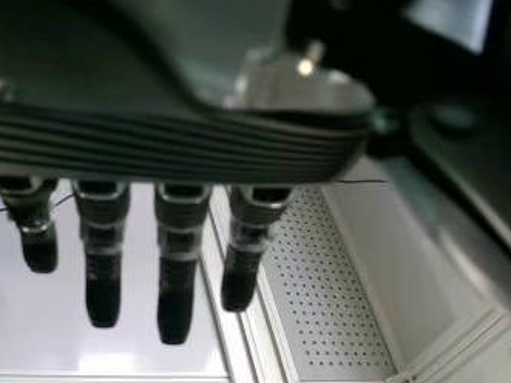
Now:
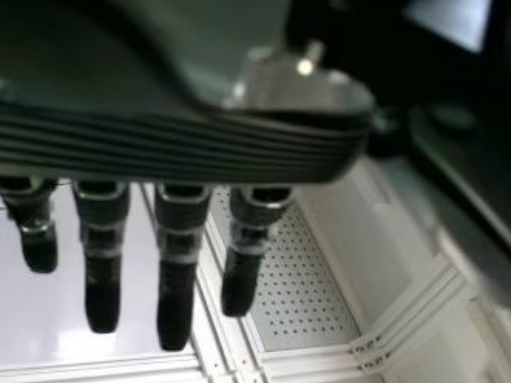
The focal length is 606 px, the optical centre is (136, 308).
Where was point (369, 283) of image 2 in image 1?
[409, 320]
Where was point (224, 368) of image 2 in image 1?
out of view
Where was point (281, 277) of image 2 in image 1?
[320, 307]
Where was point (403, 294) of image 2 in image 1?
[444, 334]
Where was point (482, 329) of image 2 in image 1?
out of view
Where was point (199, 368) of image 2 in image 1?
out of view
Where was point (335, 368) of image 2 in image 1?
out of view
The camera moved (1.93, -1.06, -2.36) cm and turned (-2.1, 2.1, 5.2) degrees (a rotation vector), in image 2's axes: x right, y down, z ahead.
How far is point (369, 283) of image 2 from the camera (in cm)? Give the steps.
In image 1: (409, 320)
Lens distortion: too large to triangulate
Depth by eye: about 92.1 cm
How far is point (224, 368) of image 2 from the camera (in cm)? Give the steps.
In image 1: out of view, so can't triangulate
Depth by eye: about 81.8 cm
